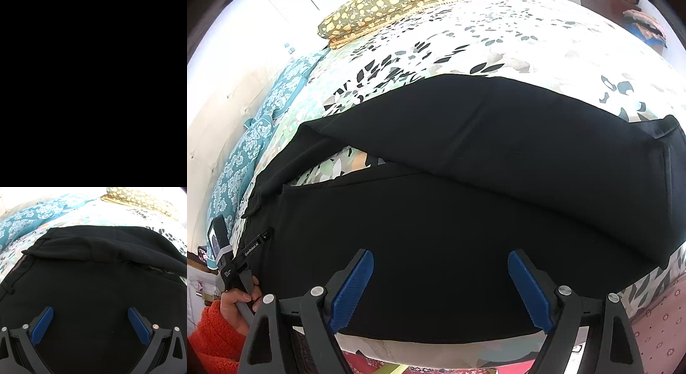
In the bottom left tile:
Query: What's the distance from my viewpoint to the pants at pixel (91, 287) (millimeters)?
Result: 110 mm
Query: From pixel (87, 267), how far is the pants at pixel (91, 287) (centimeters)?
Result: 4 cm
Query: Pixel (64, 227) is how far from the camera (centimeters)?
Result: 26 cm
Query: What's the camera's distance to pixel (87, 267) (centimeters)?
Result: 13 cm
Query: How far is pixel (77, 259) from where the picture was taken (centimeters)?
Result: 14 cm
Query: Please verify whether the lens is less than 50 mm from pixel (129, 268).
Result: No
